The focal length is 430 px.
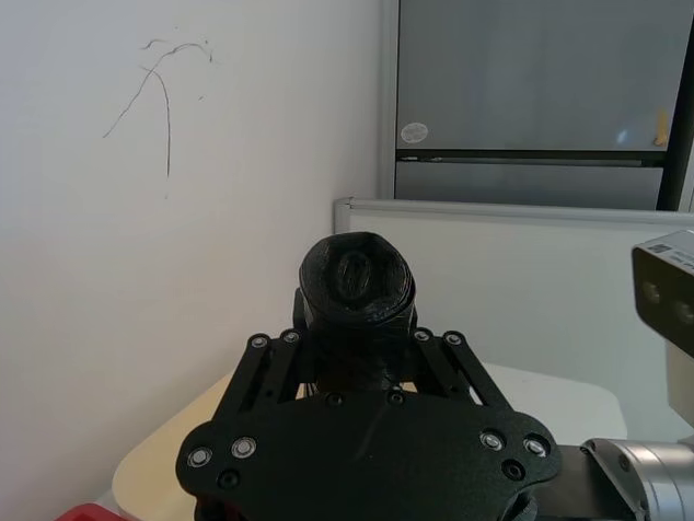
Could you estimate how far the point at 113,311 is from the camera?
0.421 m

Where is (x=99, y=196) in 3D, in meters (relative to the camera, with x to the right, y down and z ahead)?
(-0.229, -0.059, 0.395)

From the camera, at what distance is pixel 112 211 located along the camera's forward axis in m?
0.410

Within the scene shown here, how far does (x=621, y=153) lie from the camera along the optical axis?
1.026 meters

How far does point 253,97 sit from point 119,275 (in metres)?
0.310

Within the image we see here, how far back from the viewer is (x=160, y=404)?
1.598 ft

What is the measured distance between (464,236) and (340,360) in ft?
2.228

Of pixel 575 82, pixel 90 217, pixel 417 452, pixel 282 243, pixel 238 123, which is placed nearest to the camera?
pixel 417 452

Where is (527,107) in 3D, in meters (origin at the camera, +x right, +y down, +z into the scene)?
(0.444, -0.376, 1.059)

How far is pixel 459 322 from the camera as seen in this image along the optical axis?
83.1 centimetres

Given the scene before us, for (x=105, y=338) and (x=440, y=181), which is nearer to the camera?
(x=105, y=338)

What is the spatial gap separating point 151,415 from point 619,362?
0.762 meters

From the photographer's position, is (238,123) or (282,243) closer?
(238,123)

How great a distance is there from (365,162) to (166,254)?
0.669 metres

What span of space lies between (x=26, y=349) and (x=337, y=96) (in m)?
0.691

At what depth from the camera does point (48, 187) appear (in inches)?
13.87

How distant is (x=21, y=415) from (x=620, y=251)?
2.731 feet

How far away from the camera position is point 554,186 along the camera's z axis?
1083mm

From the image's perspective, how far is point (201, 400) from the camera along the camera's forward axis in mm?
498

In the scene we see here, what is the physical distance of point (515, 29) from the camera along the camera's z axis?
1030mm

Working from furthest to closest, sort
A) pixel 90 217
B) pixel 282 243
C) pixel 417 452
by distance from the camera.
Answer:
pixel 282 243
pixel 90 217
pixel 417 452

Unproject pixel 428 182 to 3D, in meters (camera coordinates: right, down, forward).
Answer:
(0.221, -0.212, 1.170)

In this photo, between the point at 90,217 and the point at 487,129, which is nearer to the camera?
the point at 90,217
